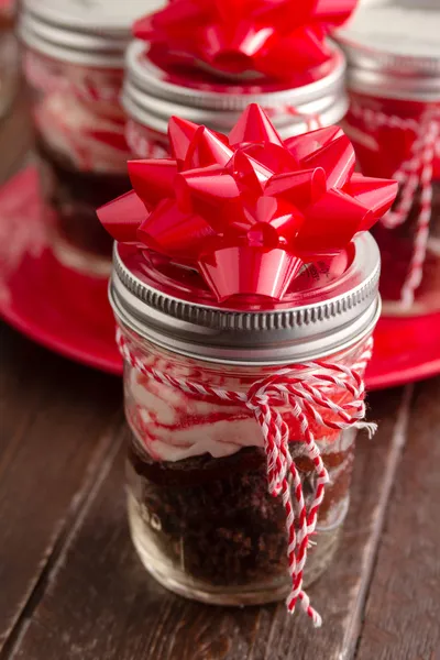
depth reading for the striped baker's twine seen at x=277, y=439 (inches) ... 14.7
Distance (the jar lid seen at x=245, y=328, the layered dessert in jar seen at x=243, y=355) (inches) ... 0.3
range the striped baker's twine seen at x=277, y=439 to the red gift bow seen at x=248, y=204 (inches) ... 2.5
